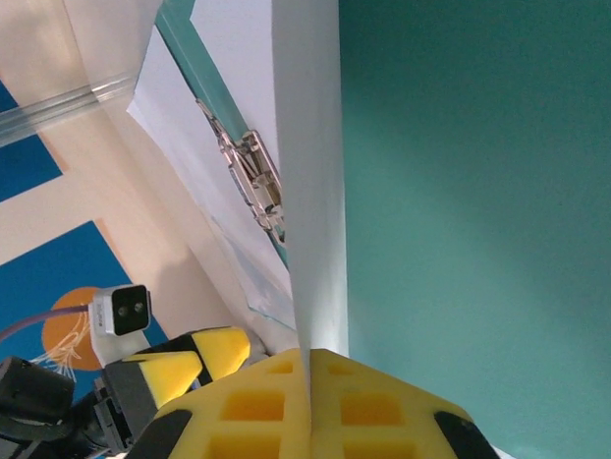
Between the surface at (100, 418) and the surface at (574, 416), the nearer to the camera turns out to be the surface at (574, 416).
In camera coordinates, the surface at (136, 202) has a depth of 82.3 cm.
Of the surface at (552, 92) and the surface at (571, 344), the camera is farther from the surface at (571, 344).
